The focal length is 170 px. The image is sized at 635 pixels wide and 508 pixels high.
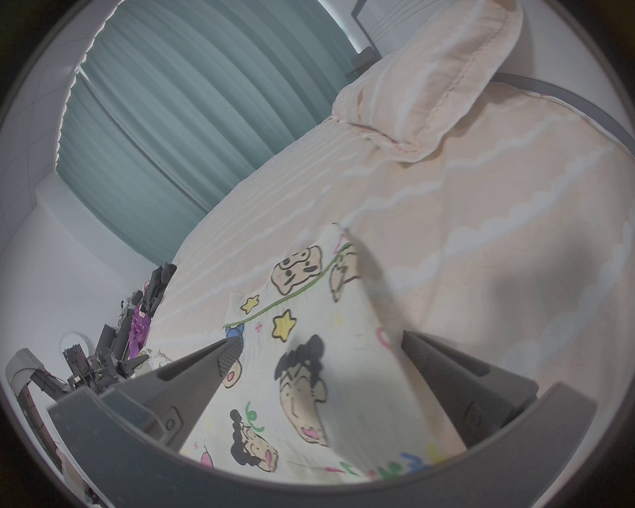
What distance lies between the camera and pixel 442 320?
0.075 m

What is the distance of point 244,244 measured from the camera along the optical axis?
0.286 meters

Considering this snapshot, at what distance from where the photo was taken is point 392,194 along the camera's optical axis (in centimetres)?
15.1

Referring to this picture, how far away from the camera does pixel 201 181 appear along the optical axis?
1257 mm

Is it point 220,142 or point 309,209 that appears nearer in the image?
point 309,209

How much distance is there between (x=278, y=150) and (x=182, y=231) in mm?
1358

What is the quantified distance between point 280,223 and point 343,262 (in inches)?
6.54

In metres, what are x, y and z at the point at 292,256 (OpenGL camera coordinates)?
(-0.022, -0.002, -0.157)

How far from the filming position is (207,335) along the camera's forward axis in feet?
0.625

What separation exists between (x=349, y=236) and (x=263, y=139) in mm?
1336

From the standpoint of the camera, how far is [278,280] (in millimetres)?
148

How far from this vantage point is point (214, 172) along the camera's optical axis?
1.222 m

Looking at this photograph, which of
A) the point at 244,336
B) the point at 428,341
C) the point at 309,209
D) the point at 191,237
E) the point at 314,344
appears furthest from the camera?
the point at 191,237

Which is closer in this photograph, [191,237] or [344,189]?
[344,189]

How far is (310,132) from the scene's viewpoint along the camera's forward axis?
72.2cm

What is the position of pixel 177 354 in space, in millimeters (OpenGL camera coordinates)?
(-239, -171, -214)

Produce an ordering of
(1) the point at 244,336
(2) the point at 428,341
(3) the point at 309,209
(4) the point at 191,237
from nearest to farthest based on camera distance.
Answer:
(2) the point at 428,341 < (1) the point at 244,336 < (3) the point at 309,209 < (4) the point at 191,237

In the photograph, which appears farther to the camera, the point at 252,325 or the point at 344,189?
the point at 344,189

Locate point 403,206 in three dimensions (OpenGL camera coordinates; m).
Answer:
(0.075, 0.042, -0.137)

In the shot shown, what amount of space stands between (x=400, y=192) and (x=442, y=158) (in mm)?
68

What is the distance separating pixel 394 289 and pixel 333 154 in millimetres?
295

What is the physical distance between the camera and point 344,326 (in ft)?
0.277

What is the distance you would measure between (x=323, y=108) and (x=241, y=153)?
0.702 m
